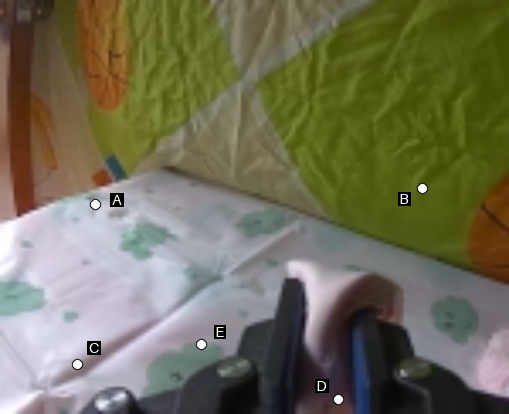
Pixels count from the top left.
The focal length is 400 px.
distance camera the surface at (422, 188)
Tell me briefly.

The camera is 12.9 in from the surface at (422, 188).

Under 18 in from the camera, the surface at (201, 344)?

Yes

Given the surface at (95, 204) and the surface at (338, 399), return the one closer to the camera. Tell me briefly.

The surface at (338, 399) is nearer the lens.

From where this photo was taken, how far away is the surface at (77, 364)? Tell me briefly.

The surface at (77, 364) sits about 8.5 in away.

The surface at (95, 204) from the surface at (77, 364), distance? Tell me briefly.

approx 8.7 in

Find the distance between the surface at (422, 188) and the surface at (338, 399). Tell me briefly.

It's about 10.9 in.

